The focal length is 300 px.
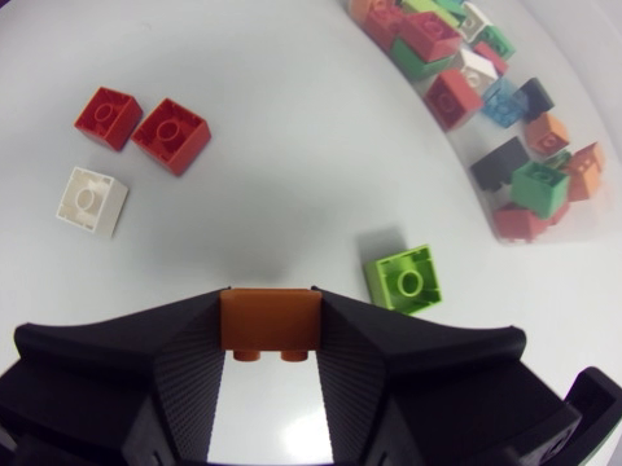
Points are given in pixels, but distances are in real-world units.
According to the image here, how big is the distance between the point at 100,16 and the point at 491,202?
369mm

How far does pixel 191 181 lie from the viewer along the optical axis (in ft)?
0.507

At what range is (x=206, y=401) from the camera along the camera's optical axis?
73mm

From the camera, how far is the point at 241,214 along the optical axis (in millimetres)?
156

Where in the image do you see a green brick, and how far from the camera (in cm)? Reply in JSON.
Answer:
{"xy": [403, 278], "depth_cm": 14.9}

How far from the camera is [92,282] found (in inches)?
5.31

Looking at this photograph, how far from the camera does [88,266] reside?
0.447ft

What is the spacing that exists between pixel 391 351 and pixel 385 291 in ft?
0.302

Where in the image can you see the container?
[610,130]

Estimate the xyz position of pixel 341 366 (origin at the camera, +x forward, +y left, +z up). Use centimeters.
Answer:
(7.1, -0.9, -3.5)

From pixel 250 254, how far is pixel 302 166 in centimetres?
5.8

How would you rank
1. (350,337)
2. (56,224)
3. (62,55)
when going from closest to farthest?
(350,337)
(56,224)
(62,55)

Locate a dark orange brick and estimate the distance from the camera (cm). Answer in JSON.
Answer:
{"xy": [271, 324], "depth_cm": 9.4}

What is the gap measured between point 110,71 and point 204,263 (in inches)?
6.60

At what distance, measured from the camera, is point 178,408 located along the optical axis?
0.164 ft

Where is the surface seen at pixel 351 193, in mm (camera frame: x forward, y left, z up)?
(167, -24, 22)

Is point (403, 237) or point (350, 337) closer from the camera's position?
point (350, 337)

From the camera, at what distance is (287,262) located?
154 millimetres

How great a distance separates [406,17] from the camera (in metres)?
0.147
